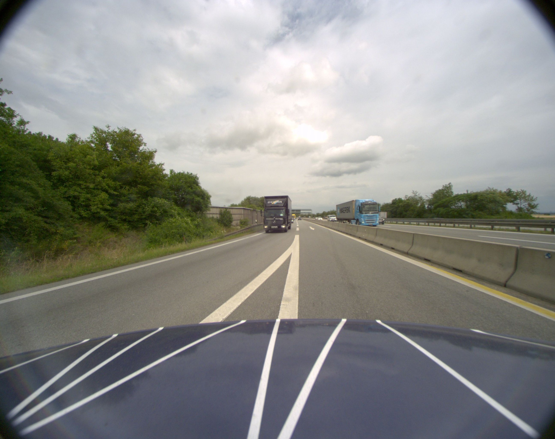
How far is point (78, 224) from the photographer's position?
11.1 m

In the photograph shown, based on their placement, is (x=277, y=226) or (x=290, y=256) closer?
(x=290, y=256)

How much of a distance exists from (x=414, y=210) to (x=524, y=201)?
1182 inches

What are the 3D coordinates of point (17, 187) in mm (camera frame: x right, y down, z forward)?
(-10834, -1407, 8082)

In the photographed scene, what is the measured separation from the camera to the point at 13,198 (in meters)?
7.69

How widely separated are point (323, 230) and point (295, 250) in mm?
12780

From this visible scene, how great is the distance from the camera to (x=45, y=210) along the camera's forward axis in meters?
9.02

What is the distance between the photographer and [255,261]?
7.43m

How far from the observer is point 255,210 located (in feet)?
112

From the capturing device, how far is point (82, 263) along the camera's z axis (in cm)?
837

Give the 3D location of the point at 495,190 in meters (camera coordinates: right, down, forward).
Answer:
(54.19, -7.64, 48.62)

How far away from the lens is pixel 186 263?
298 inches

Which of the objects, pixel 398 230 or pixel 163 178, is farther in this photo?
pixel 398 230

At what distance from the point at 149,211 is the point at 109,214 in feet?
7.28

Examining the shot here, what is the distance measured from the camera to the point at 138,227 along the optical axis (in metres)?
13.2

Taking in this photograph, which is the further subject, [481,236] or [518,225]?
[518,225]

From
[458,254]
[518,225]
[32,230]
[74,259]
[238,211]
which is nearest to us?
[458,254]

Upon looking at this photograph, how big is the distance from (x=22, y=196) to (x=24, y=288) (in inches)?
216

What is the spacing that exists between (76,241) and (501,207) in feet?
244

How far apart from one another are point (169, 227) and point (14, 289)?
9445 mm

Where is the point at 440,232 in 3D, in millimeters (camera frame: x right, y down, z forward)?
(14304, 907, 17220)

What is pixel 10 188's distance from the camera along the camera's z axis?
7988mm

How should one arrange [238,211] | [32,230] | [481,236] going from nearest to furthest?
1. [32,230]
2. [481,236]
3. [238,211]
